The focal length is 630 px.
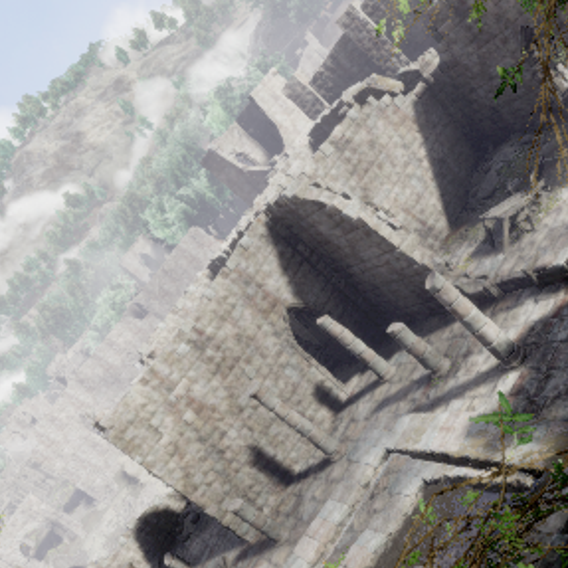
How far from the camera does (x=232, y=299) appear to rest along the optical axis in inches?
957

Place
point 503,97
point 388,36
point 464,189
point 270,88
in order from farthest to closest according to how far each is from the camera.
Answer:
point 270,88 > point 388,36 > point 464,189 > point 503,97

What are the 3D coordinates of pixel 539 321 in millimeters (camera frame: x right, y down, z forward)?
(6945, 1029, 16862)

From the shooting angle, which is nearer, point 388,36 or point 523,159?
point 523,159

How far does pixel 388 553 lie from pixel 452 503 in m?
2.24

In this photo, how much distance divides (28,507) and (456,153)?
189 ft

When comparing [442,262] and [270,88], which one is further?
[270,88]

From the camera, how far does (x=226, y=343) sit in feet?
78.5

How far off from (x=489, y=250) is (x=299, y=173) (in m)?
7.99

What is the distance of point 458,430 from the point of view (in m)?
15.7

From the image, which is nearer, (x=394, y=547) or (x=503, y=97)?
(x=394, y=547)

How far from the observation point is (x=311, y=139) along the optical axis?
37141mm

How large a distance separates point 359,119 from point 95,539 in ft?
164

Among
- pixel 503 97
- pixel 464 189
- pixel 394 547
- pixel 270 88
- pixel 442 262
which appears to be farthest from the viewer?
pixel 270 88

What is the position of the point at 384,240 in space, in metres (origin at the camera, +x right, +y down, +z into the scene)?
(3.36, -1.35, 21.25)

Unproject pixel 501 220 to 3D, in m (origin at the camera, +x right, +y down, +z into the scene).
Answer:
(8.19, -2.29, 24.01)

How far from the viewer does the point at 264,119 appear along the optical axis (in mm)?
50968

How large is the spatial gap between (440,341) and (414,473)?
223 inches

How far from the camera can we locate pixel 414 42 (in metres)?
36.3

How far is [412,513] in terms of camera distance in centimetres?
1581

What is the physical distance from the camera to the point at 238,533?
73.4ft

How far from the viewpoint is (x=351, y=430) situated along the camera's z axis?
2235 centimetres

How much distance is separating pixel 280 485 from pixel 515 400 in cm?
1140
